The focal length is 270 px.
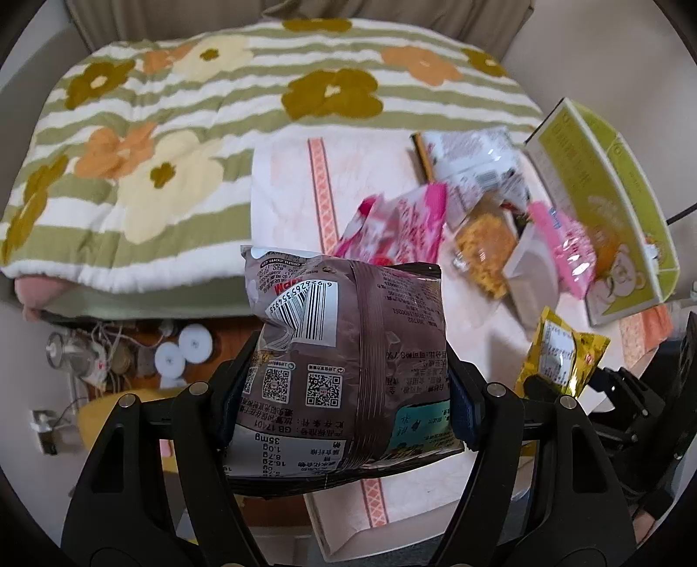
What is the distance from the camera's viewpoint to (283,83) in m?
0.590

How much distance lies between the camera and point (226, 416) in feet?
0.212

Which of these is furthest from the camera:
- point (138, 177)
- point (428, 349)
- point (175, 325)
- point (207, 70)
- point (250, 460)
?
point (175, 325)

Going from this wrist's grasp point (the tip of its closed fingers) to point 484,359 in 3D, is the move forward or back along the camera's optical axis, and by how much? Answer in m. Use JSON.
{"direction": "forward", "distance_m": 0.104}

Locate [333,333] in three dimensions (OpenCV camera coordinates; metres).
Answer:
(-0.005, 0.021, 0.083)

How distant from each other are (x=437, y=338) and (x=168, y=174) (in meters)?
0.570

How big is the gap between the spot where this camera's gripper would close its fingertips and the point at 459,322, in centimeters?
15.6

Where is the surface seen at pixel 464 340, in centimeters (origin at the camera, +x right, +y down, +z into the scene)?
(11.1, 7.0, 23.8)

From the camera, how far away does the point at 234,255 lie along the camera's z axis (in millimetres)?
386

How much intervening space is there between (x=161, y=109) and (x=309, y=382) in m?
0.835

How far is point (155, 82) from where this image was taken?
549 millimetres

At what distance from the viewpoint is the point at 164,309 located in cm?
54.2

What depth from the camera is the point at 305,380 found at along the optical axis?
7.4 centimetres

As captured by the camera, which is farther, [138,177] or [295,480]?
[138,177]

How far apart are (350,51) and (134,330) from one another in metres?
1.254

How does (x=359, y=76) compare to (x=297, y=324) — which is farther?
(x=359, y=76)

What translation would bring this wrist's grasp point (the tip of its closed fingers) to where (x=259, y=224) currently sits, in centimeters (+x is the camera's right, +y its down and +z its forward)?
(-8.7, -7.7, 11.6)

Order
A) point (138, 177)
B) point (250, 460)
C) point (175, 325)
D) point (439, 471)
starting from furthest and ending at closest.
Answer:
point (175, 325) > point (138, 177) > point (439, 471) > point (250, 460)

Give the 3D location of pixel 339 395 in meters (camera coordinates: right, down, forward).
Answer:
(-0.003, 0.038, 0.074)

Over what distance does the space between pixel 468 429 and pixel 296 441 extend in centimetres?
5.3

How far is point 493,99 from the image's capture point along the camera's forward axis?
714 millimetres

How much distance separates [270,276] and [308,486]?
8.4 cm

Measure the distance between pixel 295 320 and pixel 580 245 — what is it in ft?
1.036

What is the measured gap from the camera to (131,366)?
0.658m

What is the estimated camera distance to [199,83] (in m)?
0.560

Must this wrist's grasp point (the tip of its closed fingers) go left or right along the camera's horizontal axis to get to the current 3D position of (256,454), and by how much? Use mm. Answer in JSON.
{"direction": "left", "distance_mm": 28}

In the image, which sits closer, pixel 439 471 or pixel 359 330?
pixel 359 330
